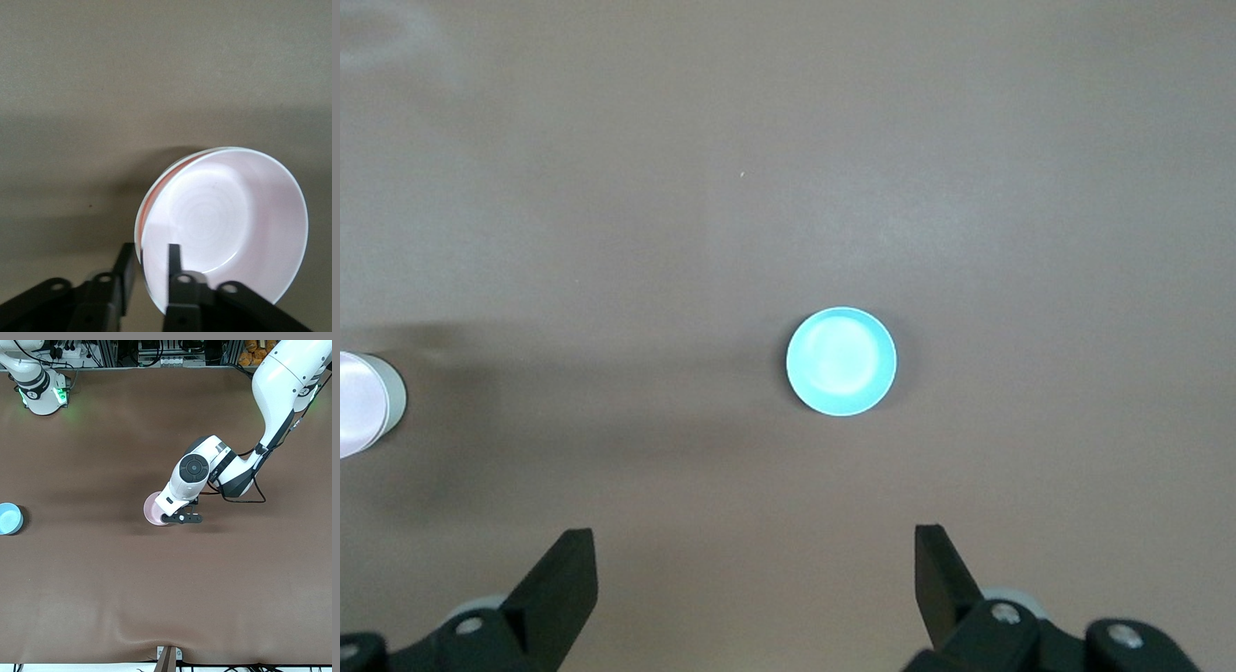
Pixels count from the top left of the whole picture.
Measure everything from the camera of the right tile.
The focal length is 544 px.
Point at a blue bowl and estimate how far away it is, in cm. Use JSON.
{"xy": [840, 363], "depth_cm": 62.8}
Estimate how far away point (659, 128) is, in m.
0.61
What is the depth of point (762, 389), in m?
0.64
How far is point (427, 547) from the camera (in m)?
0.67
